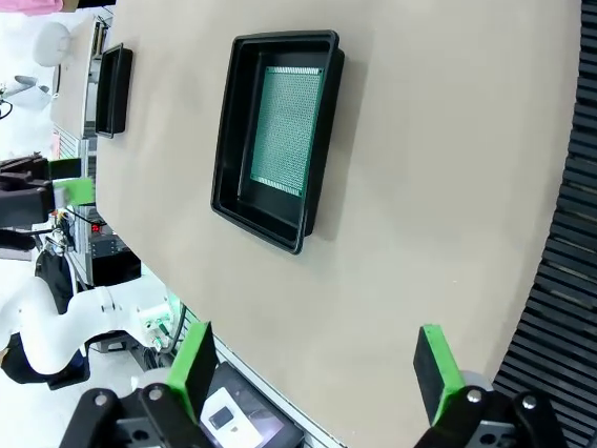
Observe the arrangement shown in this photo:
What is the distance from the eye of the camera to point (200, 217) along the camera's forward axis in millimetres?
489

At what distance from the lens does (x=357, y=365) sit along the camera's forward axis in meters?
0.323

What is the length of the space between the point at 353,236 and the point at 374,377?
0.127 meters

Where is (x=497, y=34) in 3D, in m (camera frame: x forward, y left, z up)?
(0.205, -0.133, 0.129)

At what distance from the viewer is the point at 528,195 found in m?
0.208

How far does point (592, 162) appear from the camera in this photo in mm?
162

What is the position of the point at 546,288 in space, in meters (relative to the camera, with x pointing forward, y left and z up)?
(0.188, -0.148, -0.039)

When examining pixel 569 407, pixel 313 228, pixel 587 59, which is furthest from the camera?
pixel 313 228

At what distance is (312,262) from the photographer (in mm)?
349

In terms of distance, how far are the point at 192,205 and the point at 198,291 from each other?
4.81 inches

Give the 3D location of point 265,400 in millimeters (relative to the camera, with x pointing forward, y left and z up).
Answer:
(673, 66, -341)

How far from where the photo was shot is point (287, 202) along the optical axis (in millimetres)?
363

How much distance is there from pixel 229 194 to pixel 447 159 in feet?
0.790

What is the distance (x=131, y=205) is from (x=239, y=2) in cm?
44.3

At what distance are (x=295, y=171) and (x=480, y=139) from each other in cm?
17.7

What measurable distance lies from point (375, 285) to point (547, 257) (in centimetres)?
14.6

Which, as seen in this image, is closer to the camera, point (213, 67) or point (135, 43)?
point (213, 67)

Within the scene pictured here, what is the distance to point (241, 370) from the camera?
721 millimetres

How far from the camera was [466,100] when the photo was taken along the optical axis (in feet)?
0.756

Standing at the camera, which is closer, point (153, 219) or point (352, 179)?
point (352, 179)

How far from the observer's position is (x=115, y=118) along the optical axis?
64.6 cm

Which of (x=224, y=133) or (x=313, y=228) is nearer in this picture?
(x=313, y=228)

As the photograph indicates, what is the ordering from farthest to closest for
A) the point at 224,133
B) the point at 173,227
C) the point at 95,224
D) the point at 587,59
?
the point at 95,224, the point at 173,227, the point at 224,133, the point at 587,59
